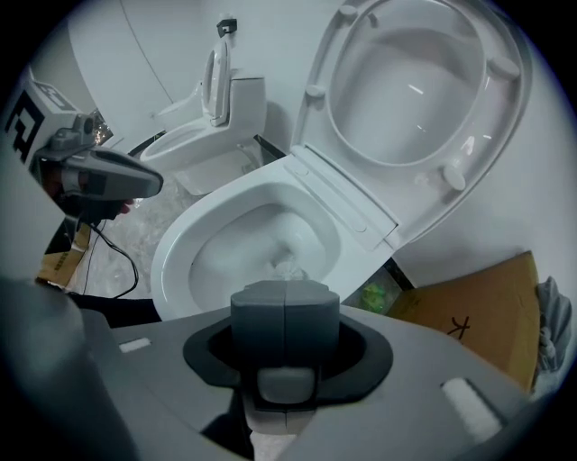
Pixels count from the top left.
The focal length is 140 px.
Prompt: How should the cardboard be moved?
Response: Grip it by an edge, without crushing it

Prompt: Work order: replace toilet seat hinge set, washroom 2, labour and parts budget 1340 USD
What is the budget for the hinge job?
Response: 1340 USD

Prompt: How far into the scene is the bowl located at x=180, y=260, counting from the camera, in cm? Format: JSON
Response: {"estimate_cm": 25.3}

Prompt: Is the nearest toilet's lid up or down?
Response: Up

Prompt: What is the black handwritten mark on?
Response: The brown cardboard at the right

